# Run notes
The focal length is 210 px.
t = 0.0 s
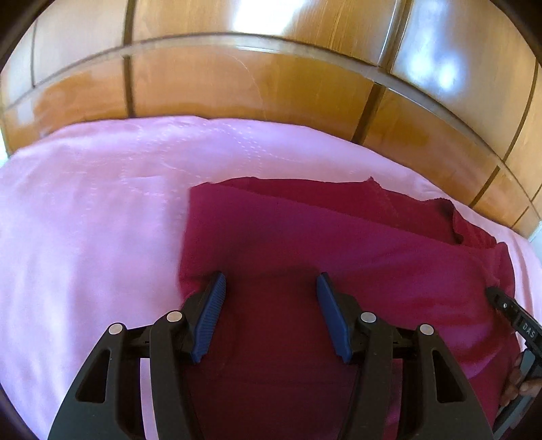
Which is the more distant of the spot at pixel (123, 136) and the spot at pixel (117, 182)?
the spot at pixel (123, 136)
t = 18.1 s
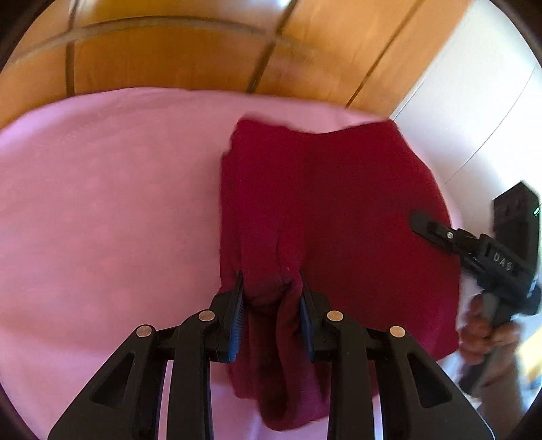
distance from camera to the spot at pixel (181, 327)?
0.068 meters
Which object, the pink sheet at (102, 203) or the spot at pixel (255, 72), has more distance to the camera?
the spot at pixel (255, 72)
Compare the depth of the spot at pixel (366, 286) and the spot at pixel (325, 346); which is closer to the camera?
the spot at pixel (325, 346)
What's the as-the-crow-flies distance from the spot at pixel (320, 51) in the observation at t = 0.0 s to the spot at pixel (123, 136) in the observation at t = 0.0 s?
0.277 meters
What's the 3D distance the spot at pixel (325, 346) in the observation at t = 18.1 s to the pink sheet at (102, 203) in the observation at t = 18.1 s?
0.193 meters
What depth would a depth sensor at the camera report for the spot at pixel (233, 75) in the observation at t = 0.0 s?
0.226 meters
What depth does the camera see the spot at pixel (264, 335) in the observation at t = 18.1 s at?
0.108 meters
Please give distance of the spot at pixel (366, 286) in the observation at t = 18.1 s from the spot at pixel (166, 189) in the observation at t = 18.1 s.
0.186 meters
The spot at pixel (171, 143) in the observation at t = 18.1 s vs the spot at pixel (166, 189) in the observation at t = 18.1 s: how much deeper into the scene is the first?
0.035 meters
